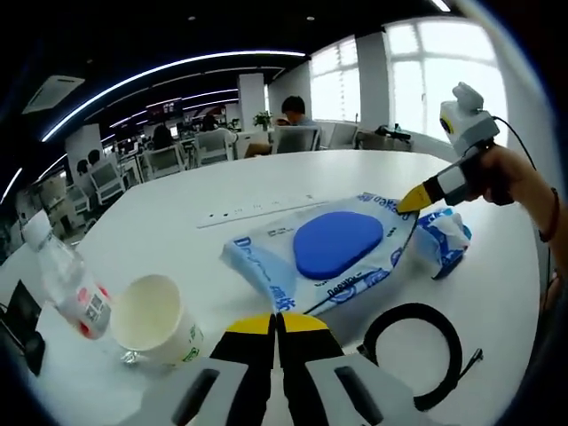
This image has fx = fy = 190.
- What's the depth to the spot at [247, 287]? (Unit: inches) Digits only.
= 8.8
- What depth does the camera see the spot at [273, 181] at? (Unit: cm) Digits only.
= 56.2
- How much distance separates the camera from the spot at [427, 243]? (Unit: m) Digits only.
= 0.217
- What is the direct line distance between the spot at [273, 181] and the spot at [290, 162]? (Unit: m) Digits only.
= 0.258
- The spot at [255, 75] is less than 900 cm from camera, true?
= yes
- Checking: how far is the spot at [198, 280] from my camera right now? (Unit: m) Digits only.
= 0.233
